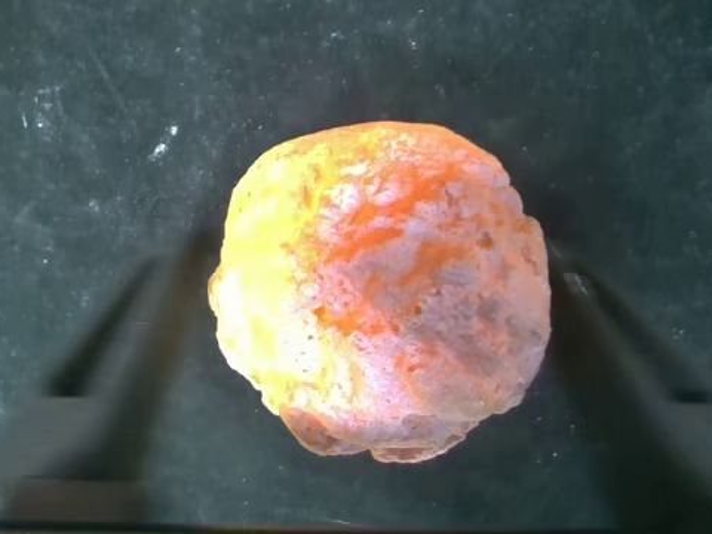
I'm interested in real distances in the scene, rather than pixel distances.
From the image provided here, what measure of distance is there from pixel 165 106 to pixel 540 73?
0.08m

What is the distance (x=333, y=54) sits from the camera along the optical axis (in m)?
0.10

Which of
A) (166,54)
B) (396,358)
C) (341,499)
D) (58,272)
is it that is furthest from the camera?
(341,499)

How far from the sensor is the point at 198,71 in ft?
0.35

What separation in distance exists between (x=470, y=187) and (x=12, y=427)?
0.08 metres

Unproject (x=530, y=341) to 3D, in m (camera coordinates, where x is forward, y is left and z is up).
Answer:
(0.085, -0.030, -0.013)

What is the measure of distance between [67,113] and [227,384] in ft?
0.28

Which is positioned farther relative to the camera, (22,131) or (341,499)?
(341,499)

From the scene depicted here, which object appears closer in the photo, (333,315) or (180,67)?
(333,315)

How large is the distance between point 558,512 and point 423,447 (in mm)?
117

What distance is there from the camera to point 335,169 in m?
0.09

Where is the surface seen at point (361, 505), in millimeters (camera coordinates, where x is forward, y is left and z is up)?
(172, -2, -85)

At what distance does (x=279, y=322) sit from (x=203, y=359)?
0.228 ft

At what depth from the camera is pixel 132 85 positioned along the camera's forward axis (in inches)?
4.18

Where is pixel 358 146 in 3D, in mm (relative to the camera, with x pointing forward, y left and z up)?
(87, 0, 22)

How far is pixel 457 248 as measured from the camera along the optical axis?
8.0 cm

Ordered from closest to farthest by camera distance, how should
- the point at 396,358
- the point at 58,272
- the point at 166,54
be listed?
the point at 396,358 < the point at 166,54 < the point at 58,272

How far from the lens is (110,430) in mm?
73

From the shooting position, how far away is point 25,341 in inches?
5.39

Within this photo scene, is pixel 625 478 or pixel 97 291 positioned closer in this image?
pixel 625 478

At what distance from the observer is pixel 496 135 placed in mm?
114

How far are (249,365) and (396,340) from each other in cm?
3.0

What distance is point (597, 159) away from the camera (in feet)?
0.39
